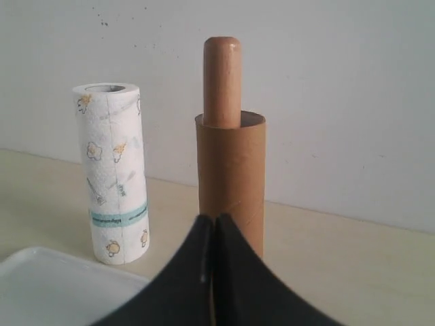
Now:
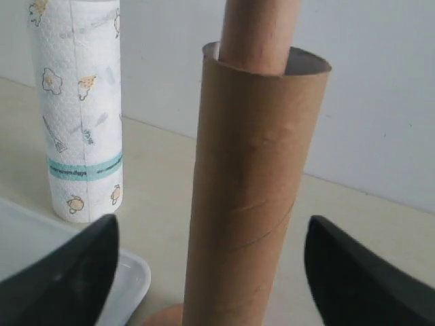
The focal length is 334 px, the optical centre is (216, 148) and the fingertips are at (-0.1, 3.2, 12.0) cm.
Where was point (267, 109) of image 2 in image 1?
[231, 146]
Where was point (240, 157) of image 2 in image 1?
[222, 174]
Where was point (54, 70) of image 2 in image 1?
[95, 143]
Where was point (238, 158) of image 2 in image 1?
[220, 176]
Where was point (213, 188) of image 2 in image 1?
[210, 197]
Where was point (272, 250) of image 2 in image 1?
[255, 236]
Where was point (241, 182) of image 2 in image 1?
[225, 190]
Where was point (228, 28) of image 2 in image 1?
[206, 107]
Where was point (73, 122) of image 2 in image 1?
[110, 180]
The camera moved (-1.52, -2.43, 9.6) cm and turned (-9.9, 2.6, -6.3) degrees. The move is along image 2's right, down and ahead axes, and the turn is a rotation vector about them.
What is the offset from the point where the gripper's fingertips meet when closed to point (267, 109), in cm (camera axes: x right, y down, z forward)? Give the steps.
Match in image 1: (231, 146)
Lens distortion: small
With the camera's turn undone = (231, 146) rotated by (9.9, -2.6, 6.3) degrees = (219, 89)
Parallax in x = 219 - 267 = -48 px
Pixels from centre = 219 - 216 = 3 px
Depth = (focal length × move right - pixels from centre × move ahead) / parallax = (334 × (-1.52) - 3 × 9.6) / (-48) = (-507.68 - 28.8) / (-48) = -536.48 / (-48) = 11.2 cm
Right of the camera = (x - centre x) × depth / focal length = (267 - 216) × 11.2 / 334 = 1.7 cm
Down from the camera = (y - centre y) × depth / focal length = (109 - 148) × 11.2 / 334 = -1.3 cm
From the fingertips = (right, down, depth) - fingertips = (1.7, -1.3, 11.2) - (-0.1, 3.2, 12.0) = (1.8, -4.5, -0.8) cm
If I closed now, would that point be between the fingertips? no
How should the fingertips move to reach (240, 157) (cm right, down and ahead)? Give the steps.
Match in image 1: (222, 174)
Lens distortion: small
With the camera's turn undone = (222, 174) rotated by (9.9, -2.6, 6.3) degrees = (207, 116)
Parallax in y = 116 - 157 = -41 px
Pixels from centre = 116 - 148 = -32 px
Depth = (focal length × move down - pixels from centre × move ahead) / parallax = (334 × (-2.43) - (-32) × 9.6) / (-41) = (-811.62 - (-307.2)) / (-41) = -504.42 / (-41) = 12.3 cm
Right of the camera = (x - centre x) × depth / focal length = (240 - 216) × 12.3 / 334 = 0.9 cm
Down from the camera = (y - centre y) × depth / focal length = (157 - 148) × 12.3 / 334 = 0.3 cm
From the fingertips = (right, down, depth) - fingertips = (0.9, 0.3, 12.3) - (-0.1, 3.2, 12.0) = (1.0, -2.9, 0.3) cm
If I closed now, would that point be between the fingertips? no
